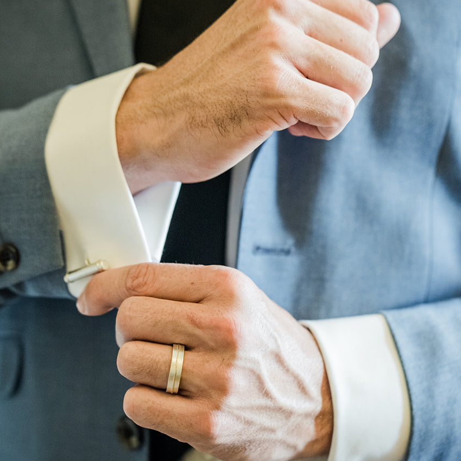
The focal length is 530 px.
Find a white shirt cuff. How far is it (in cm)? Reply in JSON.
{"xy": [101, 183], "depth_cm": 24.6}
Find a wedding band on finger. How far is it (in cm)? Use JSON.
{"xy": [175, 368], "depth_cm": 21.4}
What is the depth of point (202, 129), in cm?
22.8
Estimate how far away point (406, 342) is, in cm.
26.9
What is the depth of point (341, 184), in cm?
28.2
